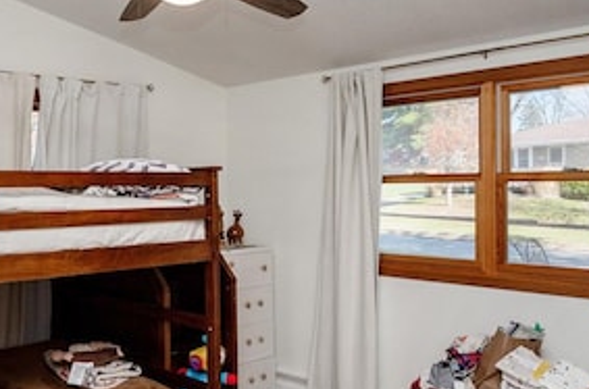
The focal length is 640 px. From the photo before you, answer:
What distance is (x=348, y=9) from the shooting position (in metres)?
3.26

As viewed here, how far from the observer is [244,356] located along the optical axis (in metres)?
4.02

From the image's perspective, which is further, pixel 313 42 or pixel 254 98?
pixel 254 98

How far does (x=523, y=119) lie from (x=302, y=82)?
4.57ft

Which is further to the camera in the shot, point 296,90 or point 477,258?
point 296,90

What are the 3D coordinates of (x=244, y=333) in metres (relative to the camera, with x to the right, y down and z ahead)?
(-0.33, 0.89, 4.02)

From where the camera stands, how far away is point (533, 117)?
11.5 feet

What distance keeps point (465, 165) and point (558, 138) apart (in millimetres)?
498

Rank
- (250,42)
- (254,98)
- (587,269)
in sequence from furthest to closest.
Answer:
(254,98) > (250,42) > (587,269)

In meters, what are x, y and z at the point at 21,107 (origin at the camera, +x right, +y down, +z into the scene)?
(-1.54, -0.49, 3.51)

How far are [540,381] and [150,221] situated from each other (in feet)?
5.89

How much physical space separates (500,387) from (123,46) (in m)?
2.92

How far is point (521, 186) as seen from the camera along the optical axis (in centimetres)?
351

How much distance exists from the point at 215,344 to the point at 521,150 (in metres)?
1.87

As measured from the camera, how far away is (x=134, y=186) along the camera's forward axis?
106 inches

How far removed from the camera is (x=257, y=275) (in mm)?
4138

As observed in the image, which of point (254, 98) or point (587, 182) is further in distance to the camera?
point (254, 98)

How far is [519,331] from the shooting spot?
10.8 feet

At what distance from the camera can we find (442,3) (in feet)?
10.2

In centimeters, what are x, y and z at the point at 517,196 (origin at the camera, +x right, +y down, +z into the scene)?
(114, 2, 353)

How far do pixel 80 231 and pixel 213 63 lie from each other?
2.15 meters

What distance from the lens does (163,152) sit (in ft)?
14.1

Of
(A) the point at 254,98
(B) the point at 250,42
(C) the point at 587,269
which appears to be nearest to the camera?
(C) the point at 587,269
